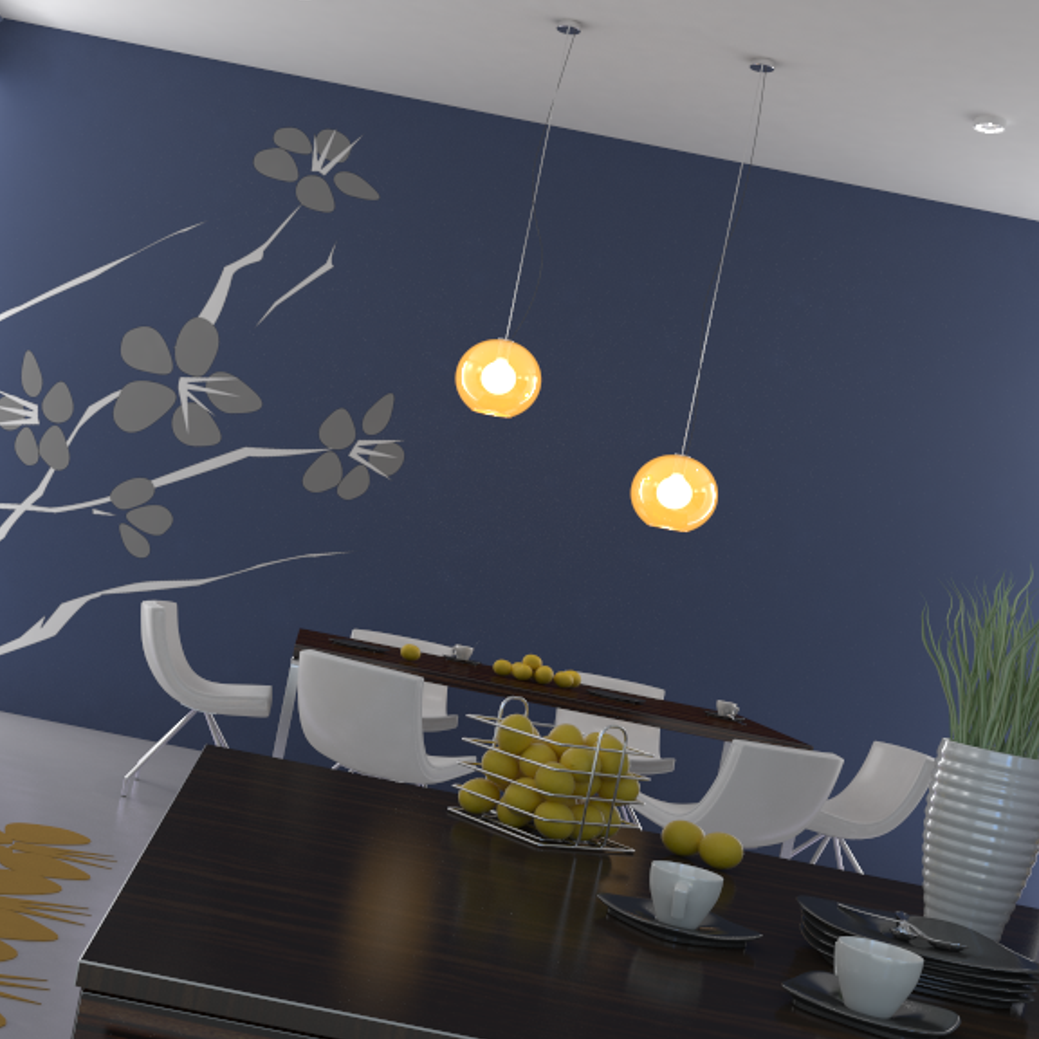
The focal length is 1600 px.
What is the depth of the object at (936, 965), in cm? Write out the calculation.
Edges: (807, 942), (1038, 979)
True size ≈ 25.9 cm
Size in the image = sqrt((1038 - 807)^2 + (979 - 942)^2) = 234 px
Depth = focal length * true size / size in the image = 1600 * 25.9 / 234 = 177.1 cm
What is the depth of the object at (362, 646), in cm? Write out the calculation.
Edges: (328, 644), (397, 647)
True size ≈ 29.0 cm
Size in the image = sqrt((397 - 328)^2 + (647 - 644)^2) = 69 px
Depth = focal length * true size / size in the image = 1600 * 29.0 / 69 = 672.5 cm
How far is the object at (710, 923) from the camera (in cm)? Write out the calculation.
Edges: (597, 895), (761, 933)
True size ≈ 18.4 cm
Size in the image = sqrt((761 - 597)^2 + (933 - 895)^2) = 168 px
Depth = focal length * true size / size in the image = 1600 * 18.4 / 168 = 175.2 cm
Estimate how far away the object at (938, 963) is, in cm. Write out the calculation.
Edges: (815, 950), (1038, 967)
True size ≈ 25.0 cm
Size in the image = sqrt((1038 - 815)^2 + (967 - 950)^2) = 224 px
Depth = focal length * true size / size in the image = 1600 * 25.0 / 224 = 178.6 cm
